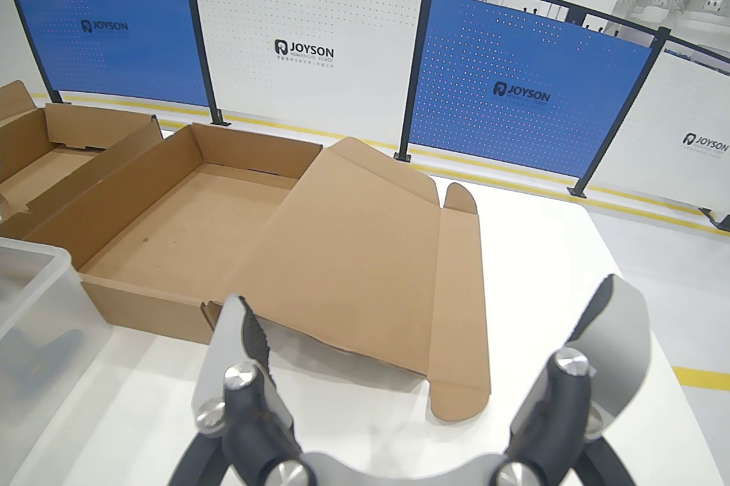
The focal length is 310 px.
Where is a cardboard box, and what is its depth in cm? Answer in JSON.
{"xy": [342, 247], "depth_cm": 34.8}
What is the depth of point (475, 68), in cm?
200.7
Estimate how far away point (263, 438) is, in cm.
6.8
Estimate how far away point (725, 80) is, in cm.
184.0
